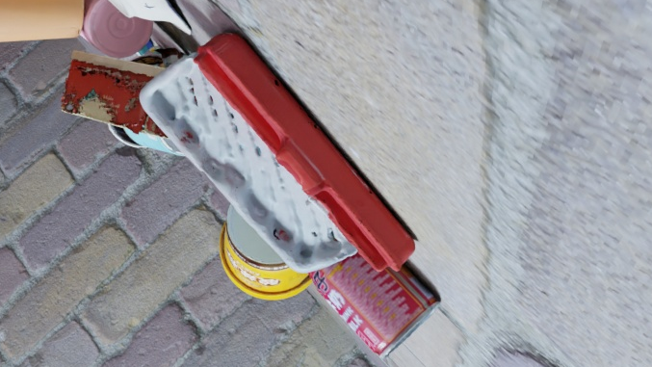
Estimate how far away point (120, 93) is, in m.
0.795
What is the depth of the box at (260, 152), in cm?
64.2
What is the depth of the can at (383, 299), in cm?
72.0
